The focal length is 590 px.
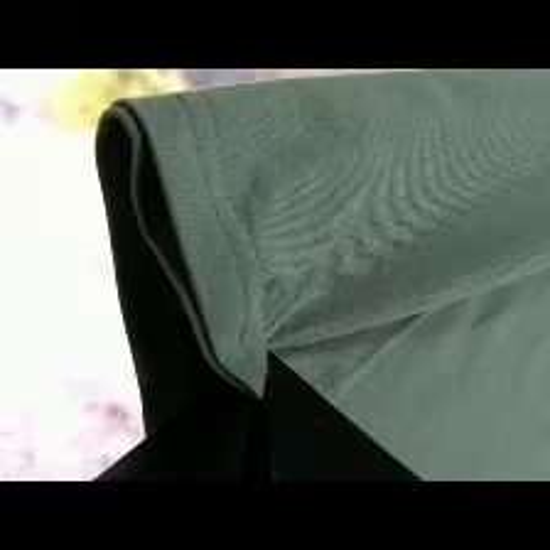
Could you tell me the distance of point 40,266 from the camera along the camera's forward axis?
18.0 centimetres
